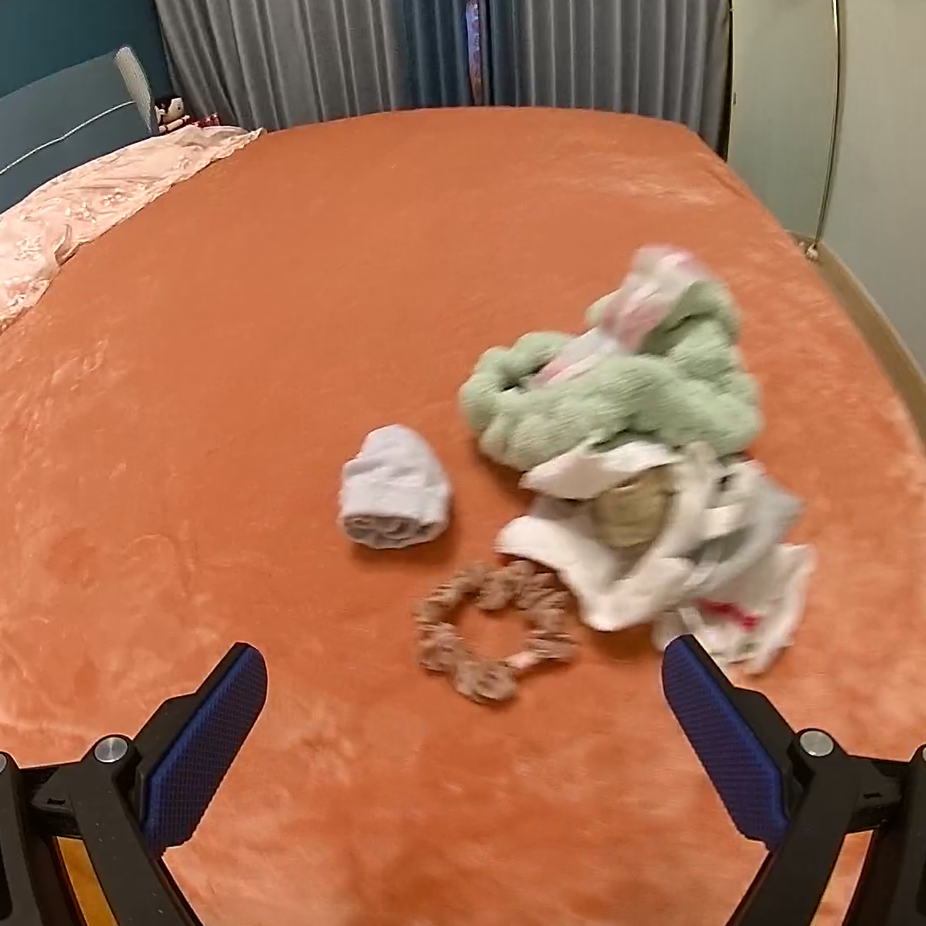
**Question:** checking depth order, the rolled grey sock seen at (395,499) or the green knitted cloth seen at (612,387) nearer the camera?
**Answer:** green knitted cloth

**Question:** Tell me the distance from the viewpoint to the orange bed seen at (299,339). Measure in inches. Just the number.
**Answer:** 16.6

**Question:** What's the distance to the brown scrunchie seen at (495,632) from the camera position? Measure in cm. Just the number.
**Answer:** 24.3

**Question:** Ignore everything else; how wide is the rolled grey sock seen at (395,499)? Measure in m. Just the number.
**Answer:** 0.060

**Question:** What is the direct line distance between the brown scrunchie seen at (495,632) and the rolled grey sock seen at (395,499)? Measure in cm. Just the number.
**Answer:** 8.5

